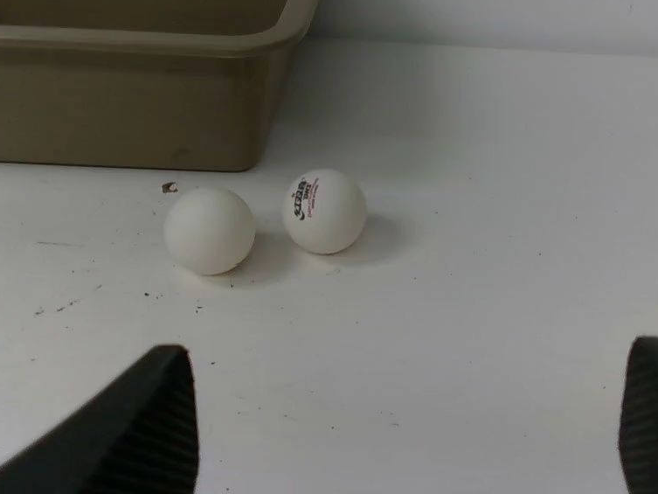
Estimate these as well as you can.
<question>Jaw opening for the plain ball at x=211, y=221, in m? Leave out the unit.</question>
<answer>0.040</answer>
